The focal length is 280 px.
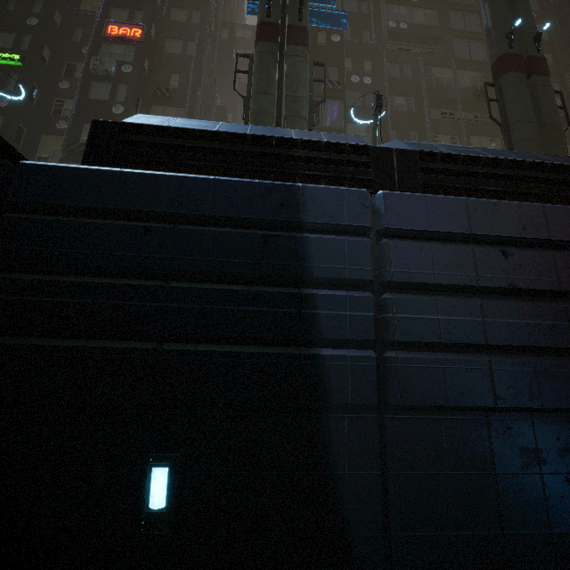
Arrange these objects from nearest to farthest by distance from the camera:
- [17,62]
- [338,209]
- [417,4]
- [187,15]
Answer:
[338,209], [17,62], [187,15], [417,4]

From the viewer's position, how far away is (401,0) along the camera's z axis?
22828 mm

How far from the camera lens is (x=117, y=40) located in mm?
17547

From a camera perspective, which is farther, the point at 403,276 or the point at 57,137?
the point at 57,137

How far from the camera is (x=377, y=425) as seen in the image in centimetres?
425

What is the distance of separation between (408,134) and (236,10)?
29.8 meters

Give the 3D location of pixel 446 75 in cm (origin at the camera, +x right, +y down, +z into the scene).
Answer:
(1211, -1571, 2134)

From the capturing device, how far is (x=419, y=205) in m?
5.03

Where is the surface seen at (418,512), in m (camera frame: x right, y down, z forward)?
(1.88, 3.21, 4.02)

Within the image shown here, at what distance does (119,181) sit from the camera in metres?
4.62

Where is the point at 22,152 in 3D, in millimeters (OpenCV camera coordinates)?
(-15056, -7592, 16359)

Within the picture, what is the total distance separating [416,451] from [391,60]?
26.2 metres

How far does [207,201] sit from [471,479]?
5.85m

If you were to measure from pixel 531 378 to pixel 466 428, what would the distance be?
1.29 meters

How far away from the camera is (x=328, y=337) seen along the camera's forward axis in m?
4.30

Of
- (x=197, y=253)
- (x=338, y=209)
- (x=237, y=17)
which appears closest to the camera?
(x=197, y=253)

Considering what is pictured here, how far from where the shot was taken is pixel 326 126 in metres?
17.4

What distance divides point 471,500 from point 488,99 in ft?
49.0

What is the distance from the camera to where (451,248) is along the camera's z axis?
192 inches

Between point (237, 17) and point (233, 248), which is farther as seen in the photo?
point (237, 17)

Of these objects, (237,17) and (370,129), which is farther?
(237,17)

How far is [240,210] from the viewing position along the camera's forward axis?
185 inches

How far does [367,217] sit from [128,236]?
12.7ft
